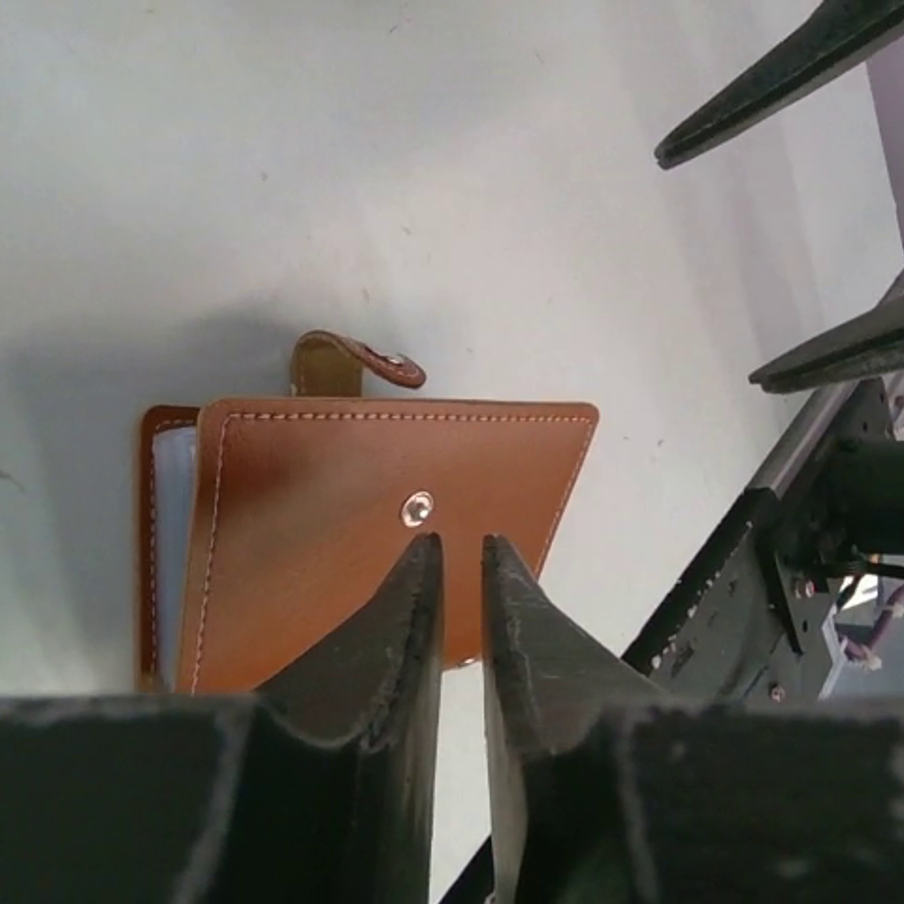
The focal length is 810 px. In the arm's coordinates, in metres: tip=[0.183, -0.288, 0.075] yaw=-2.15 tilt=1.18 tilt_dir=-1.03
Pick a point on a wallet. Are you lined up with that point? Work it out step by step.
Wallet: at (296, 484)
Where the gripper would land if it went straight down: (349, 550)
Error right in the image ≈ -0.018 m
Error up in the image ≈ 0.012 m
Image right, in the arm's axes = (cos(yaw), sin(yaw)) = (cos(-2.15), sin(-2.15)) = (-0.547, -0.837)
Image up, in the arm's axes = (-sin(yaw), cos(yaw)) = (0.837, -0.547)
Move = error right × image right + error up × image up = -0.018 × (-0.547, -0.837) + 0.012 × (0.837, -0.547) = (0.020, 0.009) m
Goal = tip + move = (0.183, -0.288) + (0.020, 0.009) = (0.203, -0.279) m
Length of the move = √(0.020² + 0.009²) = 0.022 m
Lined up (within 0.02 m)? 0.022 ≥ 0.02, so no
